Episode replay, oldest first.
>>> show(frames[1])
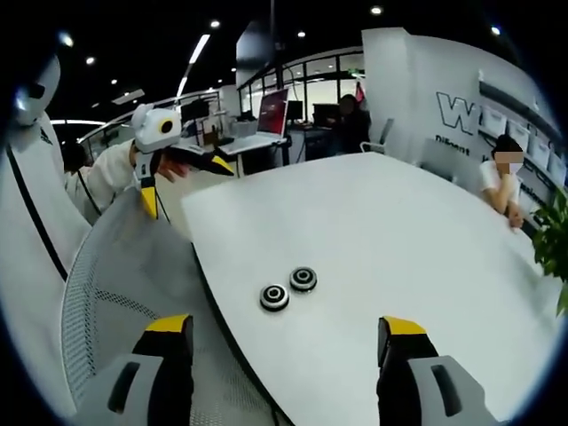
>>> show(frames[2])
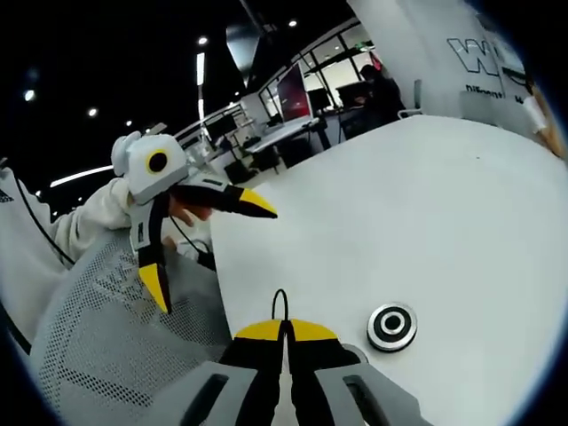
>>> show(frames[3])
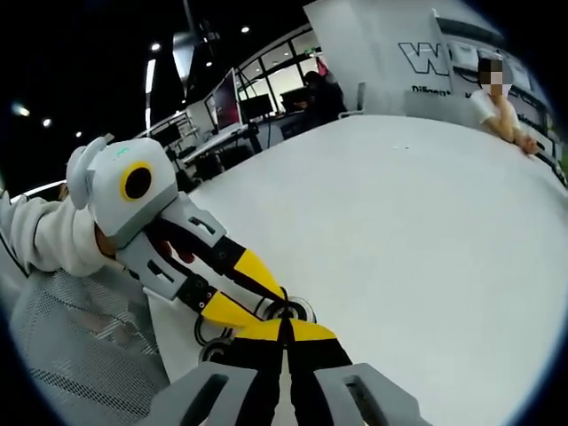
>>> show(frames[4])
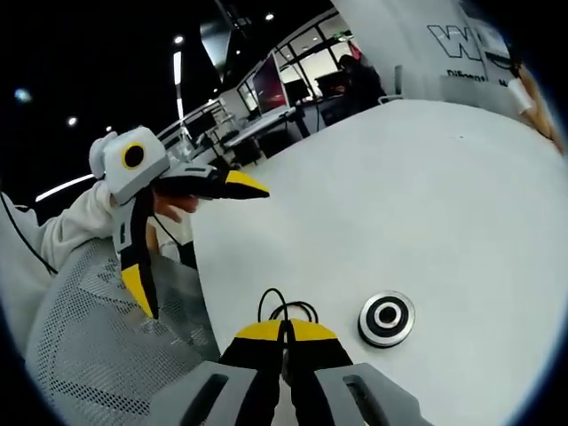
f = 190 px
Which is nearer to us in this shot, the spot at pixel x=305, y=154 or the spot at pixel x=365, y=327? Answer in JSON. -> {"answer": "spot at pixel x=365, y=327"}
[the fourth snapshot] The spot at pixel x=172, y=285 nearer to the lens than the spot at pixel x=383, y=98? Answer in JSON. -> {"answer": true}
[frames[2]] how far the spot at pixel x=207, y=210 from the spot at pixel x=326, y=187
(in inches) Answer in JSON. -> {"answer_in": 9.4}
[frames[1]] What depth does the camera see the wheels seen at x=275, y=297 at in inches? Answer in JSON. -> {"answer_in": 10.0}
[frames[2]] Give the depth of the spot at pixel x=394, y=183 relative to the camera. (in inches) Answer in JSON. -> {"answer_in": 11.4}
